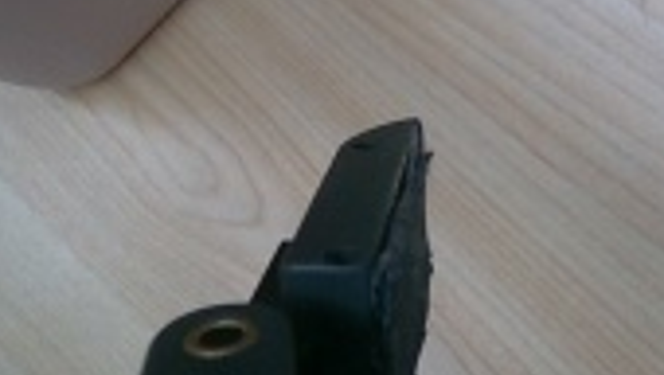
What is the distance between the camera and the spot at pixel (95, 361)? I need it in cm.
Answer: About 22.3 cm.
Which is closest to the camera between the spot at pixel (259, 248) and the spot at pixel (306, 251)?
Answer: The spot at pixel (306, 251).
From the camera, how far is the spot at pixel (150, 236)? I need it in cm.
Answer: About 22.5 cm.
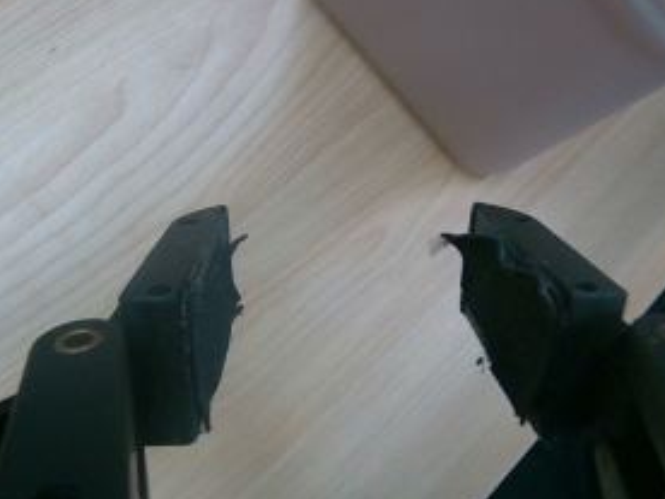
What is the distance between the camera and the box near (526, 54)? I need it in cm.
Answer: About 19.4 cm.
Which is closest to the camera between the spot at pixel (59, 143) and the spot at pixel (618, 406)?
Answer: The spot at pixel (618, 406).
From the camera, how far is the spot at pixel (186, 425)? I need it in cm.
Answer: About 8.2 cm.
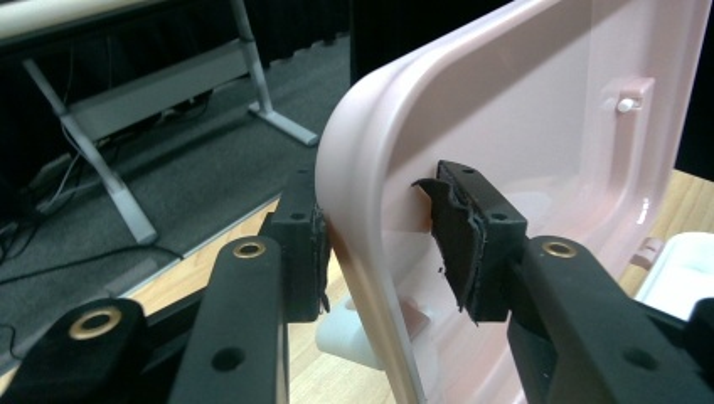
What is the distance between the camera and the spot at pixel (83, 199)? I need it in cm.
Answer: About 151.5 cm.
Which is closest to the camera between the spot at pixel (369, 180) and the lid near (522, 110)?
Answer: The spot at pixel (369, 180).
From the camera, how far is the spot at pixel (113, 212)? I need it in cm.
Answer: About 144.2 cm.
